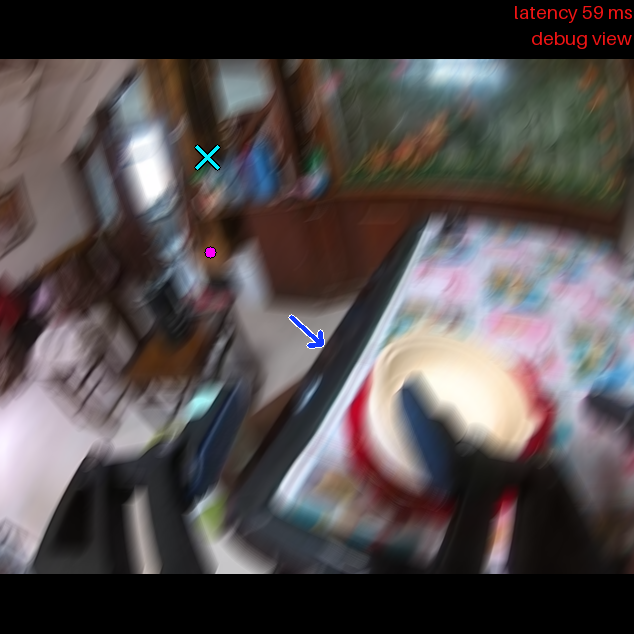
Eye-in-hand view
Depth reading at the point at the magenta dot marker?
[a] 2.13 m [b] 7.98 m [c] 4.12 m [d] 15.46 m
[a] 2.13 m
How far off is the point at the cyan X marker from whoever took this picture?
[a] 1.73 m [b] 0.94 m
[a] 1.73 m
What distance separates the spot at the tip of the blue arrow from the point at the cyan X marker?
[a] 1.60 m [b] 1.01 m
[a] 1.60 m
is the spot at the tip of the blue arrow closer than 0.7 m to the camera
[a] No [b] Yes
[a] No
